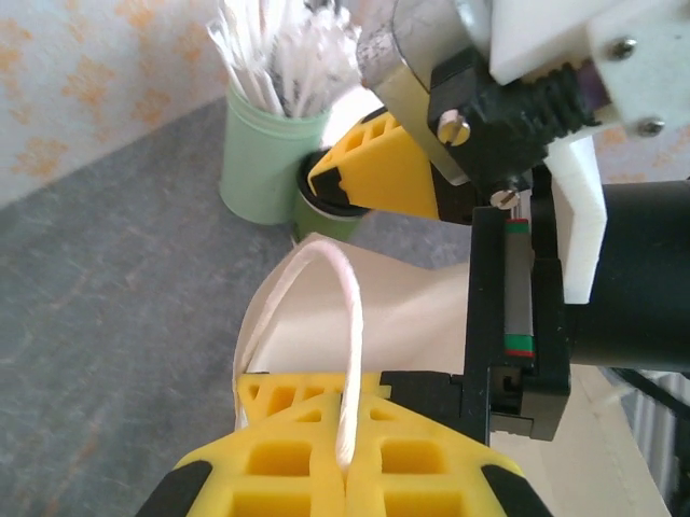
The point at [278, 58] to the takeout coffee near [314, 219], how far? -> 0.154 meters
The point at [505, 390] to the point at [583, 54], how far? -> 0.072 meters
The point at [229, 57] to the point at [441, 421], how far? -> 0.373 meters
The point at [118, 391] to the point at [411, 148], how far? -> 0.340 meters
